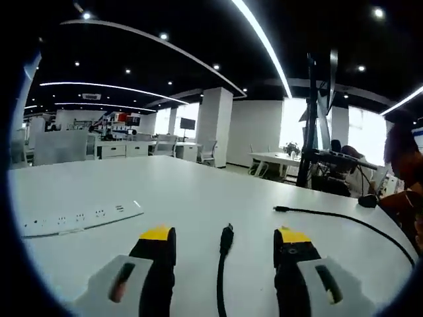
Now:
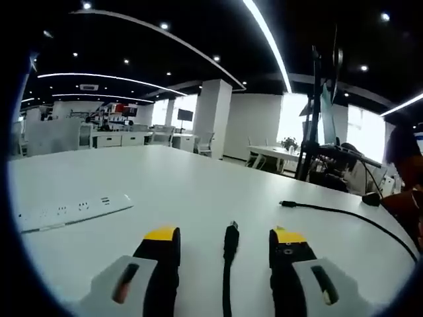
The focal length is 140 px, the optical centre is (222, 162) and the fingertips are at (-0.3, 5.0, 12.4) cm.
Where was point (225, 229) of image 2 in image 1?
[222, 231]
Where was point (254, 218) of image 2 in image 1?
[250, 222]
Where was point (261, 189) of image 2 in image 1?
[259, 196]
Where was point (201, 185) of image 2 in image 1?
[204, 194]
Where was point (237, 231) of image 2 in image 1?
[232, 232]
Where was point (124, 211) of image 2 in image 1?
[134, 218]
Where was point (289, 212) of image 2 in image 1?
[282, 216]
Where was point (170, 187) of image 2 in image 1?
[175, 196]
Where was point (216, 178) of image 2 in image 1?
[217, 187]
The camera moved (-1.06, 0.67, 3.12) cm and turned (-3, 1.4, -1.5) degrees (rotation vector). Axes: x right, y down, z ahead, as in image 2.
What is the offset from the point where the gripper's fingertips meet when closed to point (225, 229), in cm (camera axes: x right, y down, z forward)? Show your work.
In image 1: (222, 231)
Lens distortion: small
Without the rotation = (222, 231) rotated by (3, -1.4, 1.5) degrees = (217, 222)
Parallax in x = 217 - 225 = -8 px, too small to triangulate
Depth by eye ≈ 16.1 cm
Right of the camera ≈ 0.4 cm
Down from the camera ≈ 8.5 cm
Offset = (right, down, depth) - fingertips = (0.4, 8.5, 16.1) - (-0.3, 5.0, 12.4) = (0.7, 3.5, 3.7) cm
Between the fingers? no
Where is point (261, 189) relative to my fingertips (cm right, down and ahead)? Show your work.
In image 1: (259, 196)
Lens distortion: small
Without the rotation = (259, 196) rotated by (3, -1.4, 1.5) degrees = (254, 189)
Parallax in x = 254 - 261 = -7 px, too small to triangulate
Depth by eye ≈ 31.8 cm
Right of the camera ≈ 9.2 cm
Down from the camera ≈ 6.5 cm
Offset = (right, down, depth) - fingertips = (9.2, 6.5, 31.8) - (-0.3, 5.0, 12.4) = (9.5, 1.5, 19.4) cm
Between the fingers? no
